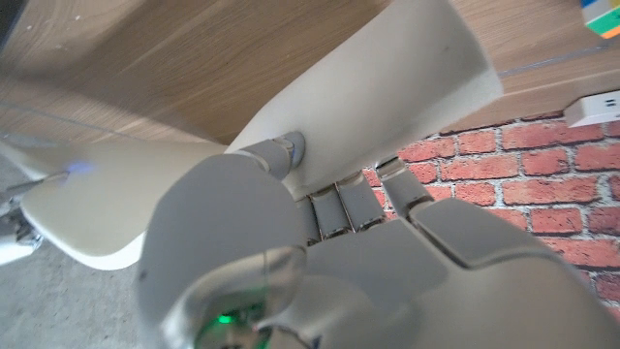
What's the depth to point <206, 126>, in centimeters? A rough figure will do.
59 cm from the camera.
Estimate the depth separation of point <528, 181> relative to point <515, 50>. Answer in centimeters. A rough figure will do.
Point <528, 181> is 23 cm farther back.
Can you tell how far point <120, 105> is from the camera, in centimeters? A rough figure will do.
Close to 47 cm.
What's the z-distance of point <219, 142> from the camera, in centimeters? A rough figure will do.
70 cm, roughly.
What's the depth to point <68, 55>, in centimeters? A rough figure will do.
Estimated at 33 cm.
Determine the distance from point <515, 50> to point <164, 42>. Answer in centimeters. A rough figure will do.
Somewhere around 54 cm.
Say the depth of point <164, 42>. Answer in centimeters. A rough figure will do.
It's roughly 31 cm from the lens.
